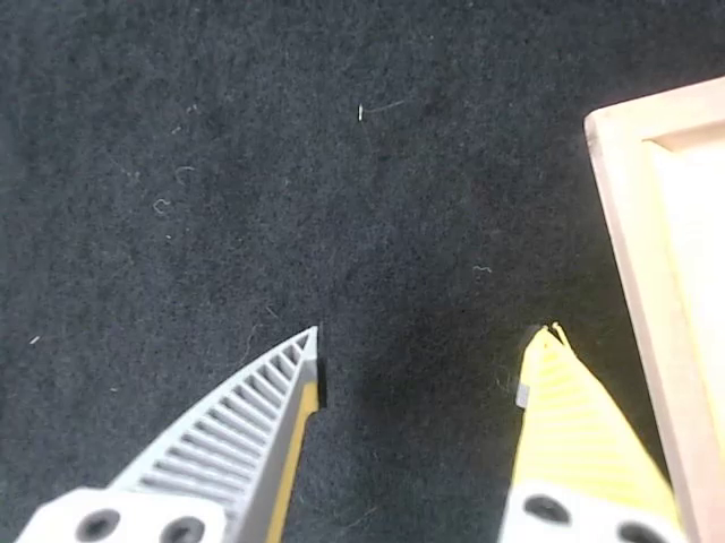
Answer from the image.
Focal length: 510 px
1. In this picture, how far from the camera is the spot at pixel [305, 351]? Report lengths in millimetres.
Somewhere near 114 mm.
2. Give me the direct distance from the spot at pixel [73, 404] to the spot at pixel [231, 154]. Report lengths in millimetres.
approx 87 mm
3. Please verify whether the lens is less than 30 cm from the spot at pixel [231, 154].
Yes
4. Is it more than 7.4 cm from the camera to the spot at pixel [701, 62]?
Yes
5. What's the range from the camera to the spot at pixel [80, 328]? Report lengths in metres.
It's roughly 0.152 m from the lens.
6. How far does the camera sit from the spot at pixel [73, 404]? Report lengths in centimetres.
The camera is 15.2 cm from the spot at pixel [73, 404].
